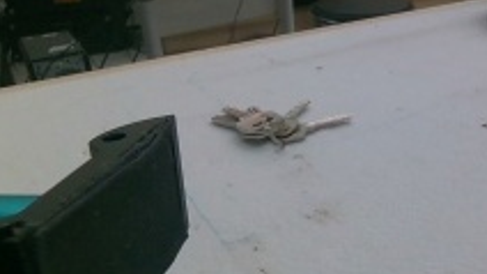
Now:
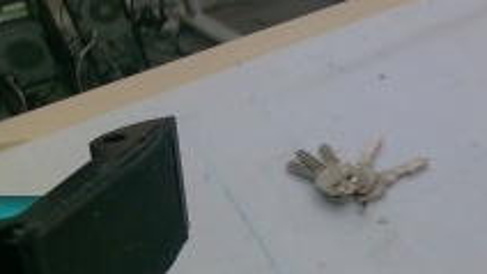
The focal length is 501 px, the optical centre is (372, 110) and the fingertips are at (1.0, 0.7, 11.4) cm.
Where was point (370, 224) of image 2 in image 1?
[286, 158]
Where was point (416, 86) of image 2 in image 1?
[351, 73]
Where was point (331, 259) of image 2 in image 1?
[240, 180]
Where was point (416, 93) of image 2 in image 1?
[350, 77]
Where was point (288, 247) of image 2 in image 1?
[198, 172]
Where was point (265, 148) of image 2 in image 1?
[193, 109]
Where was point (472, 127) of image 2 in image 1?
[398, 99]
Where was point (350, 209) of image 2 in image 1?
[269, 148]
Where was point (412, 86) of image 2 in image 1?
[346, 73]
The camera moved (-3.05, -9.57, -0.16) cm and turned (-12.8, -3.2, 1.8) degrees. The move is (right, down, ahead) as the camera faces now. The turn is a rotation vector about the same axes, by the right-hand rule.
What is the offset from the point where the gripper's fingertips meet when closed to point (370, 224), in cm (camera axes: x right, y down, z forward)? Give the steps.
In image 1: (286, 158)
Lens distortion: small
Without the rotation = (286, 158) rotated by (12.8, 3.2, -1.8) degrees = (314, 48)
Parallax in y = 48 - 224 = -176 px
Pixels from centre = 48 - 110 = -62 px
Depth = (focal length * move down - pixels from centre * move ahead) / parallax = (501 * (-9.57) - (-62) * (-0.16)) / (-176) = (-4794.57 - 9.92) / (-176) = -4804.49 / (-176) = 27.3 cm
Right of the camera = (x - centre x) * depth / focal length = (370 - 372) * 27.3 / 501 = -0.1 cm
Down from the camera = (y - centre y) * depth / focal length = (224 - 110) * 27.3 / 501 = 6.2 cm
Offset = (right, down, depth) - fingertips = (-0.1, 6.2, 27.3) - (1.0, 0.7, 11.4) = (-1.1, 5.5, 15.9) cm
Would closing now pinch that exact spot? no
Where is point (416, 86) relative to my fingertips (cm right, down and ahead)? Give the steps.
In image 1: (351, 73)
Lens distortion: small
Without the rotation = (351, 73) rotated by (12.8, 3.2, -1.8) degrees = (376, -43)
Parallax in y = -43 - 86 = -129 px
Pixels from centre = -43 - 110 = -153 px
Depth = (focal length * move down - pixels from centre * move ahead) / parallax = (501 * (-9.57) - (-153) * (-0.16)) / (-129) = (-4794.57 - 24.48) / (-129) = -4819.05 / (-129) = 37.4 cm
Right of the camera = (x - centre x) * depth / focal length = (416 - 372) * 37.4 / 501 = 3.3 cm
Down from the camera = (y - centre y) * depth / focal length = (86 - 110) * 37.4 / 501 = -1.8 cm
Offset = (right, down, depth) - fingertips = (3.3, -1.8, 37.4) - (1.0, 0.7, 11.4) = (2.3, -2.5, 26.0) cm
Would closing now pinch that exact spot? no
